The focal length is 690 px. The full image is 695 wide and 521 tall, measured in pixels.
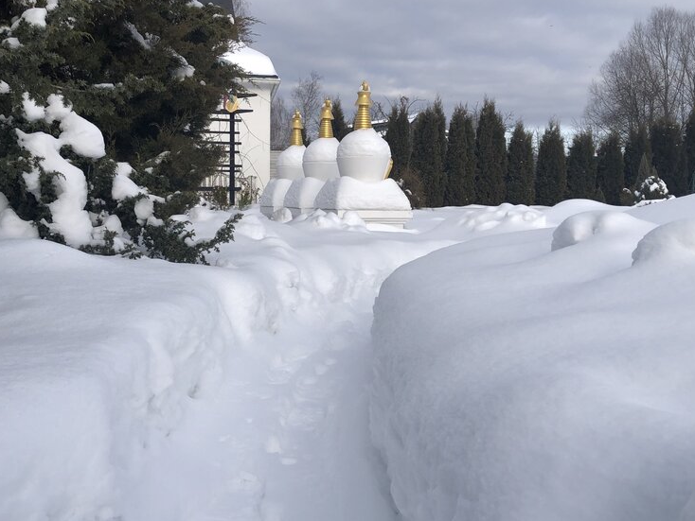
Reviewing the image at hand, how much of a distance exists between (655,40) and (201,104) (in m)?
29.7

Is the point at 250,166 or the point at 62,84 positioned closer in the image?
the point at 62,84

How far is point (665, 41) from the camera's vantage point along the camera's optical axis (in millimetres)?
30798

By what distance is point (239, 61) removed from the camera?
17942 mm

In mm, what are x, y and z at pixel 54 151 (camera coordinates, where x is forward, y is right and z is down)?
(4678, -2005, -745)

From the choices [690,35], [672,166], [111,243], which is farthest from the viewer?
[690,35]

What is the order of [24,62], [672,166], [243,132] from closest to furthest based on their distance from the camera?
1. [24,62]
2. [243,132]
3. [672,166]

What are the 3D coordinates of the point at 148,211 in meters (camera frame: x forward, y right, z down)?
(5.37, -1.56, -0.39)

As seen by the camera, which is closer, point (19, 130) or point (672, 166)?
point (19, 130)

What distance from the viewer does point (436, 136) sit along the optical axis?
18279 millimetres

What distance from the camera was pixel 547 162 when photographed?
19.8 metres

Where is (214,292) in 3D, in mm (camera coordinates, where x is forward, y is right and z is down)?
(4533, -875, 211)

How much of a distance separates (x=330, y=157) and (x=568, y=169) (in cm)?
955

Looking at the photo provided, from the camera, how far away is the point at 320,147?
541 inches

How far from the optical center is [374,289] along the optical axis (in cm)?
750

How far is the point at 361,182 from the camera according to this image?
477 inches

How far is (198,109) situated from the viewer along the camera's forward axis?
276 inches

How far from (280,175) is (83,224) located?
34.8 feet

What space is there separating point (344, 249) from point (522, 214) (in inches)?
167

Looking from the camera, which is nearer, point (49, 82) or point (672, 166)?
point (49, 82)

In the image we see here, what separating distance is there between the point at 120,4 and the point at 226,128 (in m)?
12.3

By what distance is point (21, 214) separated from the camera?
192 inches

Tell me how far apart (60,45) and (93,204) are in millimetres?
1410
